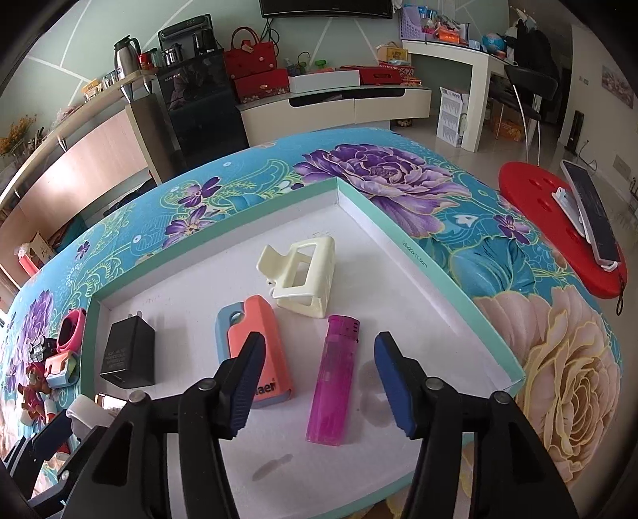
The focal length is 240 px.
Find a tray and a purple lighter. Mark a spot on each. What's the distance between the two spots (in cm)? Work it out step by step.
Tray: at (386, 283), depth ≈ 17.8 cm
Purple lighter: at (329, 411), depth ≈ 11.9 cm
Gap in the image plane ≈ 8.2 cm
Depth gap = 17.8 − 11.9 = 5.9 cm
Distance = √(gap in the image plane² + depth gap²) = √(8.2² + 5.9²) = 10.1 cm
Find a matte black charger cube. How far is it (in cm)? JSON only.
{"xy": [129, 353], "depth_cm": 13.1}
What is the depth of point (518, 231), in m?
0.193
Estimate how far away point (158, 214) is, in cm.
28.4
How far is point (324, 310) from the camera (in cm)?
15.9
